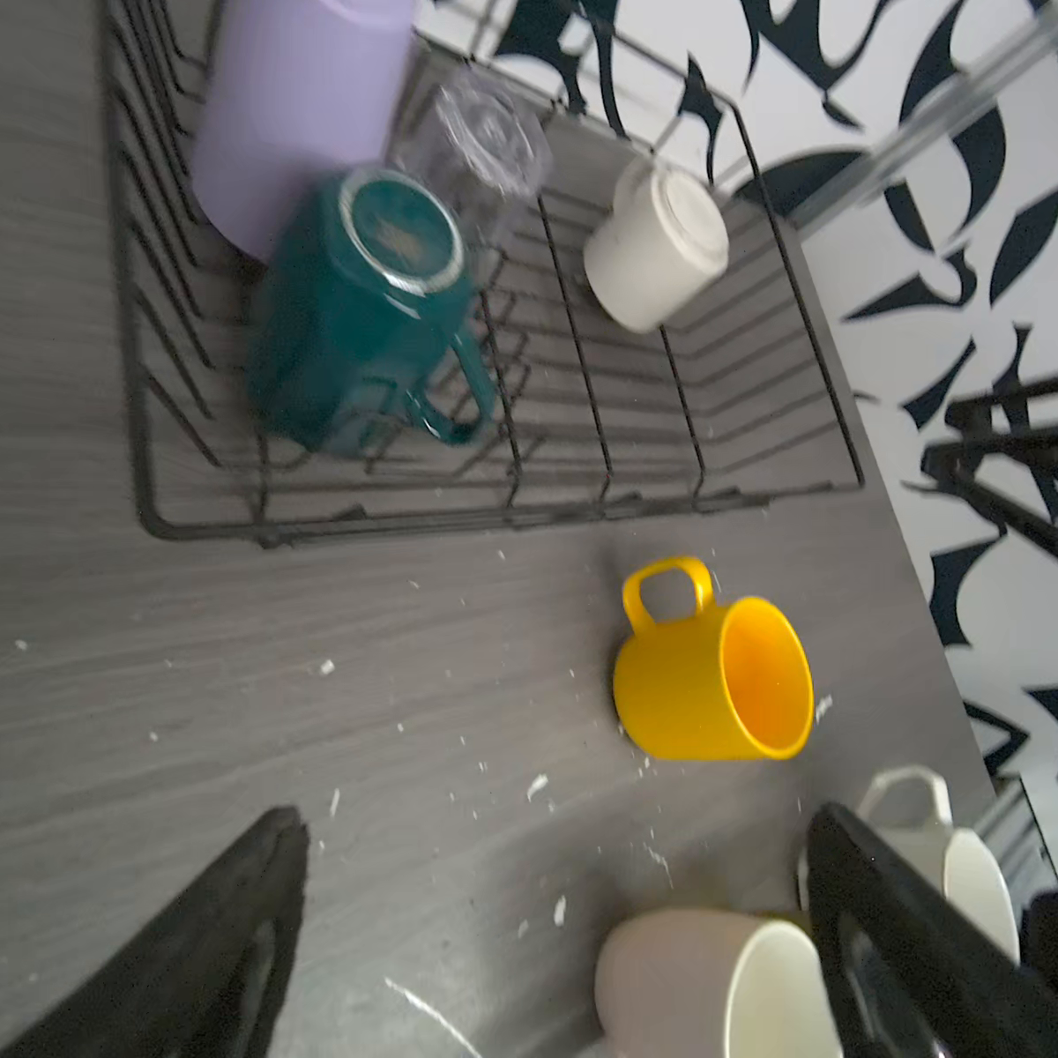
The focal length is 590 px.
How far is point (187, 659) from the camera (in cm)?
25.7
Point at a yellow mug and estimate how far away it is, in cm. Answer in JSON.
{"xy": [709, 674], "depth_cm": 31.7}
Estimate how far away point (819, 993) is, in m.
0.283
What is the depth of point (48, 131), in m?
0.288
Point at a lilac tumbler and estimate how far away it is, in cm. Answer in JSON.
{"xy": [309, 60], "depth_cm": 23.0}
